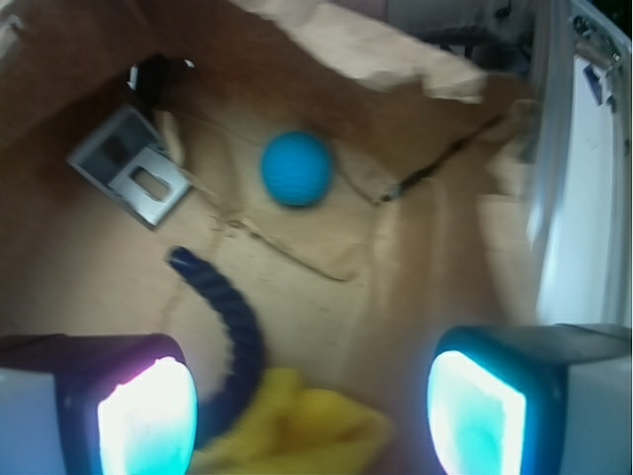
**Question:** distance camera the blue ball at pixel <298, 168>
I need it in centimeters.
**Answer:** 17.1

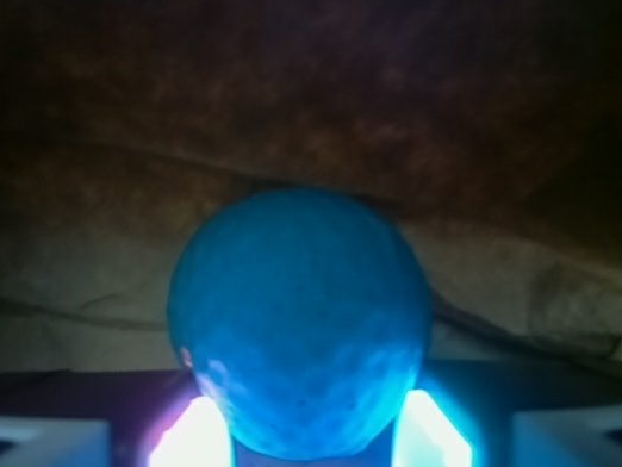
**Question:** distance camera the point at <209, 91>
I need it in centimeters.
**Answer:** 7.7

